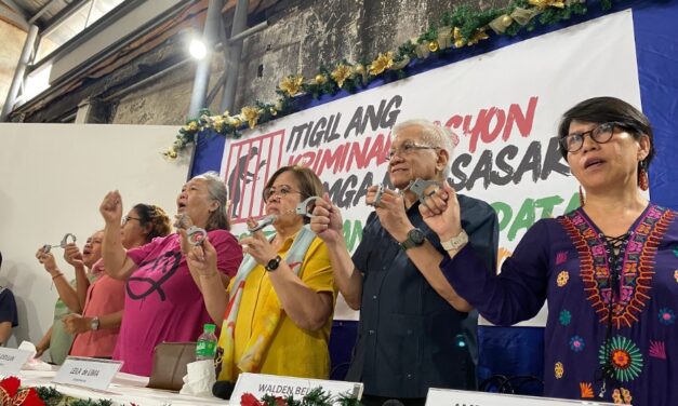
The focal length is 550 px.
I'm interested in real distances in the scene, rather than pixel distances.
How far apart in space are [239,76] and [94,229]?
169 cm

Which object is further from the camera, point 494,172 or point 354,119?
point 354,119

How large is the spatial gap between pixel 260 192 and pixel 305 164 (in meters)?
0.38

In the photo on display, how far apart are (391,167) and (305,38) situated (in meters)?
2.81

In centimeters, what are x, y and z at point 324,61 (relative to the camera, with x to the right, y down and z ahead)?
(-10, -101, 389)

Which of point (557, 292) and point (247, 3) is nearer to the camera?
point (557, 292)

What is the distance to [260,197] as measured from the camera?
9.62ft

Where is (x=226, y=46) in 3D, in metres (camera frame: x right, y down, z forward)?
(-0.92, -1.28, 4.50)

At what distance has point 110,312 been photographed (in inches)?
92.6

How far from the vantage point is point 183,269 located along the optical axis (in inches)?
77.4

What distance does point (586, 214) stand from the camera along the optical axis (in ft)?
3.82

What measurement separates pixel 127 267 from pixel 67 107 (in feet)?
18.4

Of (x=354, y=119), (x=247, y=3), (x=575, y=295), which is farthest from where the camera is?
(x=247, y=3)

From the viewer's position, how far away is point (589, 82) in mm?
1792

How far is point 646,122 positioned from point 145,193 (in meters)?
3.19

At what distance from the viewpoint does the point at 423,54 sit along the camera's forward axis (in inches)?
90.0

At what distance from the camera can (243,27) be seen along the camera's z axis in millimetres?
4512

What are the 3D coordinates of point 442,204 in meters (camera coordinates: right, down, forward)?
(0.22, 0.00, 1.16)

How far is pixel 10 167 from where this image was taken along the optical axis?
3992mm

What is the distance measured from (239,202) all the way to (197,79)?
1632 millimetres

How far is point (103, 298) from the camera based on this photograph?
2367mm

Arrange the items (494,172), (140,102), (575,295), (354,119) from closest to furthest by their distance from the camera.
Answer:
(575,295) → (494,172) → (354,119) → (140,102)

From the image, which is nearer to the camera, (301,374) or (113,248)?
(301,374)
